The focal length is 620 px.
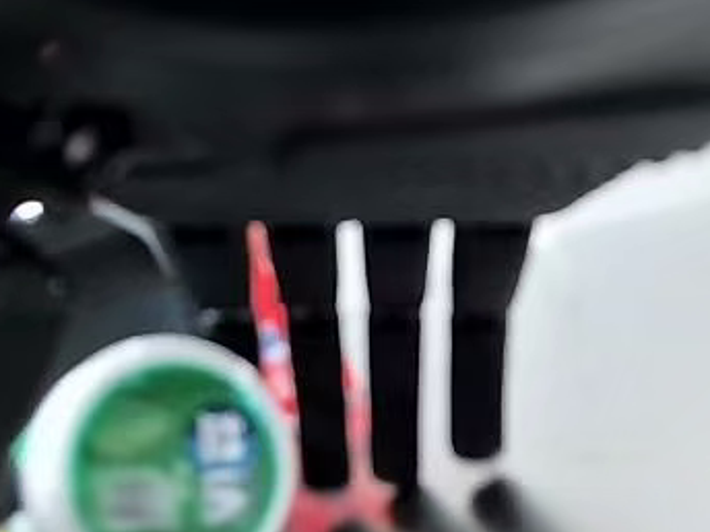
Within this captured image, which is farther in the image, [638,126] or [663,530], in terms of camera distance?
[663,530]

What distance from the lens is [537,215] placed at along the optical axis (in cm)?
8.2

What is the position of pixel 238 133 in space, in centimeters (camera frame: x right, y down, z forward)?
(-1.1, -1.3, 6.2)

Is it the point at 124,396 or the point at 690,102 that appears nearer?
the point at 690,102

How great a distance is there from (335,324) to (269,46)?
7.8 cm

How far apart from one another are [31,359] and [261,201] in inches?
1.37

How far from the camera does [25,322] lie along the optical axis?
0.249 feet

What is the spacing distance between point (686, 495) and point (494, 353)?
42mm

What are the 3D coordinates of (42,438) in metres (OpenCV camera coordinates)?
(-0.055, 0.030, 0.109)

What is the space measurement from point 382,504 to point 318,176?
0.093 metres

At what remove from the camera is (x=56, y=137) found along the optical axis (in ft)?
0.216

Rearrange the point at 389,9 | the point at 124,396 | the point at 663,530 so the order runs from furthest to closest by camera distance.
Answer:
the point at 124,396, the point at 663,530, the point at 389,9

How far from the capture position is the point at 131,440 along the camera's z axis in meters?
0.115

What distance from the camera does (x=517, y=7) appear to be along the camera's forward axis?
48 mm

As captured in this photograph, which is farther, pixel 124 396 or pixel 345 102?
pixel 124 396

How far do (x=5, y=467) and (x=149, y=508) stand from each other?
0.034 meters

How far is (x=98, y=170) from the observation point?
7.0cm

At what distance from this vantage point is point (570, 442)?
5.25 inches

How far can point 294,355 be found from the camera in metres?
0.124

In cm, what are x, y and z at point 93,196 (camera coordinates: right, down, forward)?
(-3.0, -0.8, 7.5)

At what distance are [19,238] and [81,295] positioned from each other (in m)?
0.034

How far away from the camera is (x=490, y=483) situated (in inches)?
5.04

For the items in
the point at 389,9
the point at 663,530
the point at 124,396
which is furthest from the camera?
the point at 124,396
